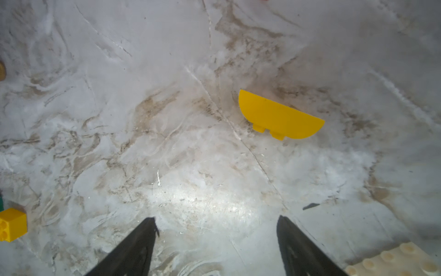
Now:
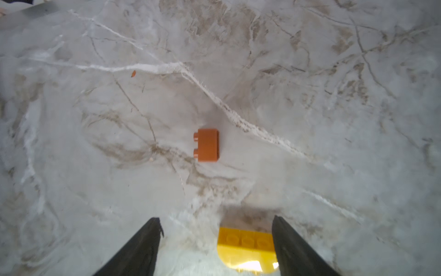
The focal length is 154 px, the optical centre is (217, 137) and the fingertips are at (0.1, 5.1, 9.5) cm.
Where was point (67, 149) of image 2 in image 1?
out of view
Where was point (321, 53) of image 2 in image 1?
out of view
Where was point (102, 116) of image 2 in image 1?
out of view
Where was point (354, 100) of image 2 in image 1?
out of view
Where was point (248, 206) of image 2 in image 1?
[286, 75]
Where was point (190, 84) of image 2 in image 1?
out of view
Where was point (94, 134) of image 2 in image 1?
out of view
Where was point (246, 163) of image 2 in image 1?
[304, 15]
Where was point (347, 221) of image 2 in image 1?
[416, 125]
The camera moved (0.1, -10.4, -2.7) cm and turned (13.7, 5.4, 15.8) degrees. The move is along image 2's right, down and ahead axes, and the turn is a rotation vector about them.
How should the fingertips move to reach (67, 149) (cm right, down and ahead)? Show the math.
Match in image 1: out of view, so can't triangulate
Depth ≈ 20.4 cm
Right of the camera = (x - centre x) * depth / focal length = (67 - 217) * 20.4 / 154 = -19.9 cm
Down from the camera = (y - centre y) * depth / focal length = (149 - 137) * 20.4 / 154 = 1.6 cm
Offset = (right, down, depth) - fingertips = (-19.9, 1.6, 20.4) - (0.1, 5.1, 9.5) = (-20.0, -3.5, 10.9) cm
Would the fingertips close on that exact spot? no
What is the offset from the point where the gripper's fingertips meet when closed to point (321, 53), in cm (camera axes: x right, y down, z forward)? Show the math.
Match in image 1: out of view, so can't triangulate
Depth ≈ 17.8 cm
Right of the camera ≈ 12.1 cm
Down from the camera ≈ -8.9 cm
Offset = (right, down, depth) - fingertips = (12.1, -8.9, 17.8) - (0.1, 5.1, 9.5) = (12.0, -14.0, 8.3) cm
Would the fingertips close on that exact spot? no
